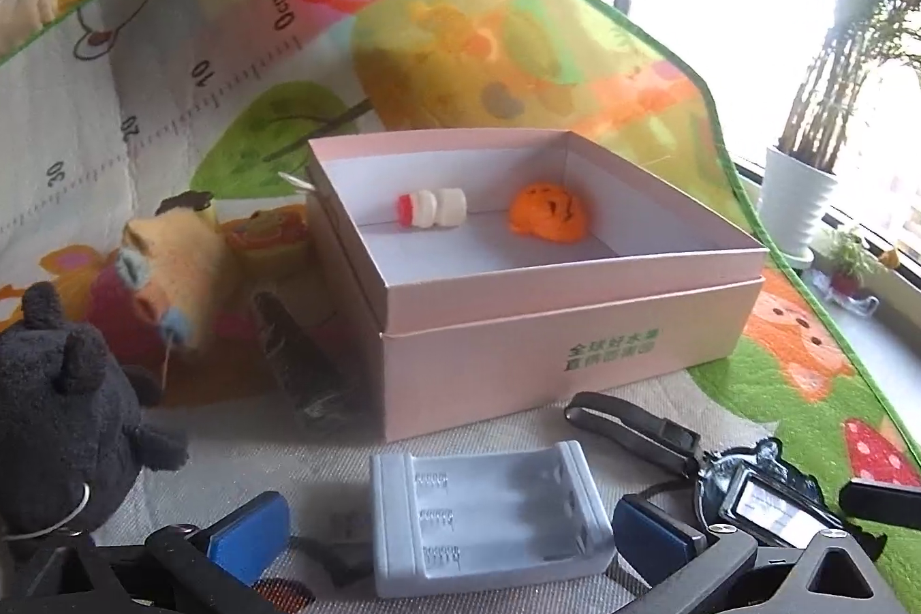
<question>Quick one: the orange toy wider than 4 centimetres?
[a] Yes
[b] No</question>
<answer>[a]</answer>
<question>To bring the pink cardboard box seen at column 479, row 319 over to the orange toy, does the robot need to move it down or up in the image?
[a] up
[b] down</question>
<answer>[a]</answer>
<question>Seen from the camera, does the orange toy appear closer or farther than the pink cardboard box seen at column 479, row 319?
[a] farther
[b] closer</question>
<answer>[a]</answer>
